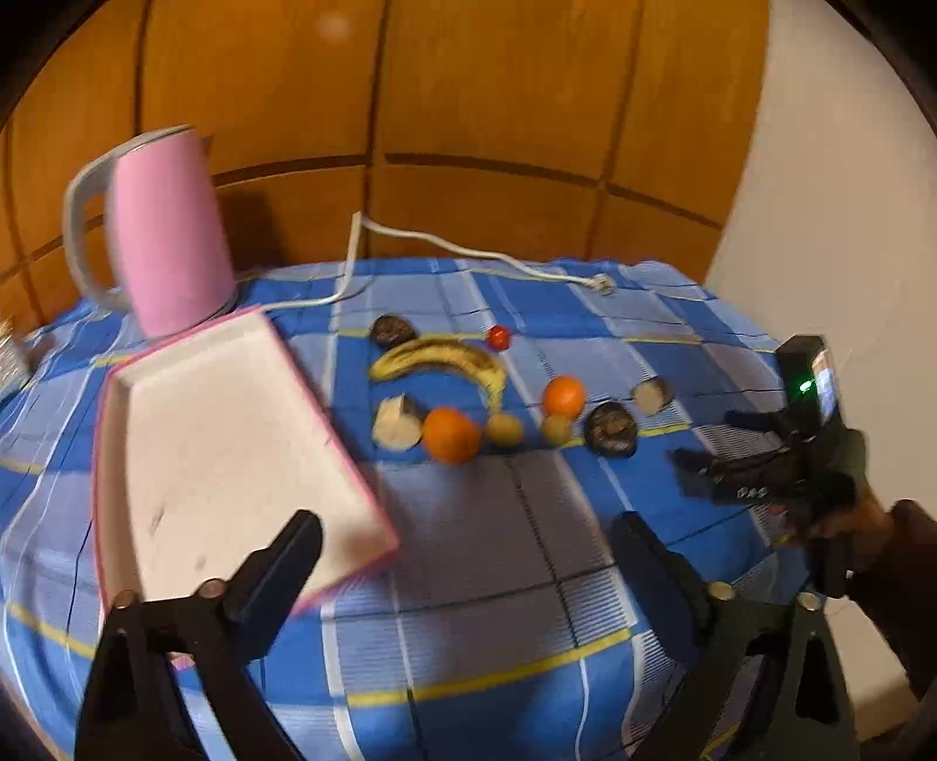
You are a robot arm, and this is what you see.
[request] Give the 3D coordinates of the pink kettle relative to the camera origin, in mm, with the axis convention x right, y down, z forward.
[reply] (-304, -140, 263)
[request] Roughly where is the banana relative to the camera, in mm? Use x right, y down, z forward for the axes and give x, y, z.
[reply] (-13, -46, 314)
